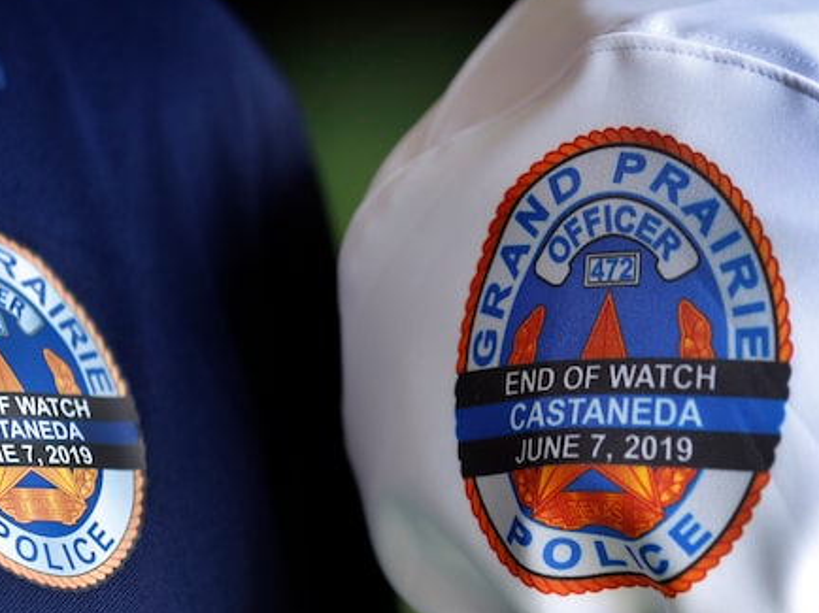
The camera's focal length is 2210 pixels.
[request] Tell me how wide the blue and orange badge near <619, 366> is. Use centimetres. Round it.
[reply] ~6 centimetres
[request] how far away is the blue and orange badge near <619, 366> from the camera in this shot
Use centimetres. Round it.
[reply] ~44 centimetres
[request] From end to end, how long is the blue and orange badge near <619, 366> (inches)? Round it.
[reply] ~4 inches
